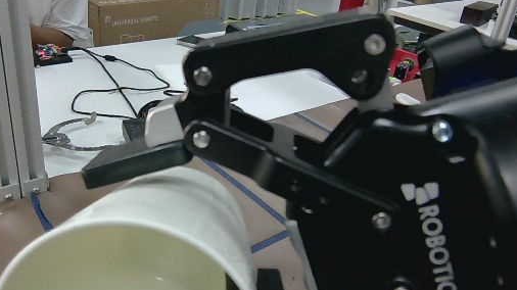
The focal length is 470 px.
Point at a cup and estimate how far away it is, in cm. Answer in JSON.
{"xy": [135, 268], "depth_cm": 20.1}
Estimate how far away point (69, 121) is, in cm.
90.8
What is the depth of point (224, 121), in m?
0.147
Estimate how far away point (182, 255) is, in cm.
20.3
